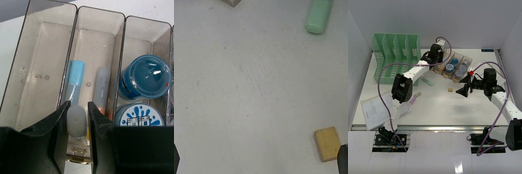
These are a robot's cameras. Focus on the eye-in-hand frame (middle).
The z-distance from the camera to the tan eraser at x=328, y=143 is twelve inches.
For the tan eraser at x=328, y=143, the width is one inch.
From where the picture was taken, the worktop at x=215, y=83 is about fourteen inches away.
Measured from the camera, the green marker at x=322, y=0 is fifteen inches away.
